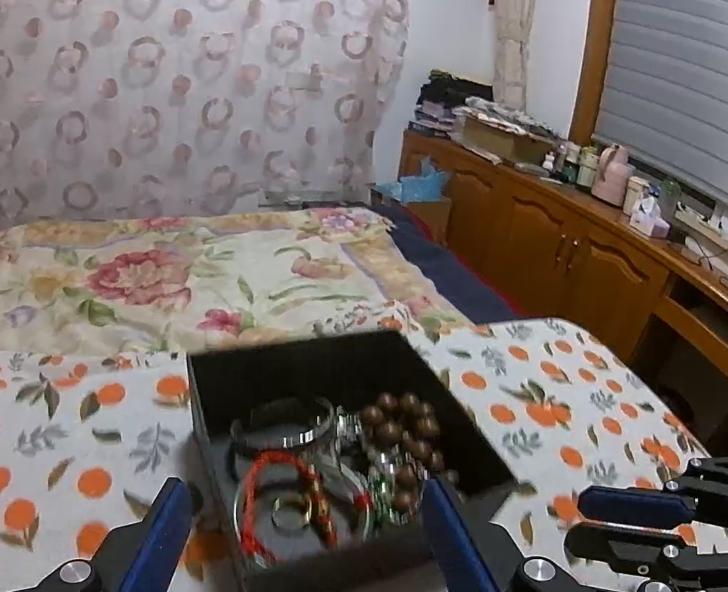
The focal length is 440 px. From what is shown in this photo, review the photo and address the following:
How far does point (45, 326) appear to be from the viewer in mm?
710

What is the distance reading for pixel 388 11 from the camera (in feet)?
6.042

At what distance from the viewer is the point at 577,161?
170.6cm

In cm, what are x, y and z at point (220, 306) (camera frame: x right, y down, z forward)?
(-29.7, 1.7, 88.2)

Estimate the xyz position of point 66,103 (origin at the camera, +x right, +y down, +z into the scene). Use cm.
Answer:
(-119.5, -88.7, 141.9)

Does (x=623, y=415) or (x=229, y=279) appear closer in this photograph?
(x=623, y=415)

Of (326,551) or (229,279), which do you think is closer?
(326,551)

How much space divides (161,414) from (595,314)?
1.444 meters

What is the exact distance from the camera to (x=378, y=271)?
3.718ft

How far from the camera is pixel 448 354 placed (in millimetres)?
362

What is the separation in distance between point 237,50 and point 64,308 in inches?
56.87

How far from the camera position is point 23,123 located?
53.10 inches

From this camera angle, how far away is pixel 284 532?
19.1cm

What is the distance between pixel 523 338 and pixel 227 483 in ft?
1.035

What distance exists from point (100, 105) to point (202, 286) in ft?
4.049

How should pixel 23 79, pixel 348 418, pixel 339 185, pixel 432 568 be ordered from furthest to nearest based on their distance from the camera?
pixel 339 185 → pixel 23 79 → pixel 348 418 → pixel 432 568

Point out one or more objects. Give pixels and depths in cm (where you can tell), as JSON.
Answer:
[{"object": "orange-print blanket", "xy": [24, 494], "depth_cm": 16.8}, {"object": "red cord bracelet", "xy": [288, 494]}, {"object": "black box", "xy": [345, 451], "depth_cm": 23.7}]

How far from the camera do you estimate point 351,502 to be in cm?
20.8
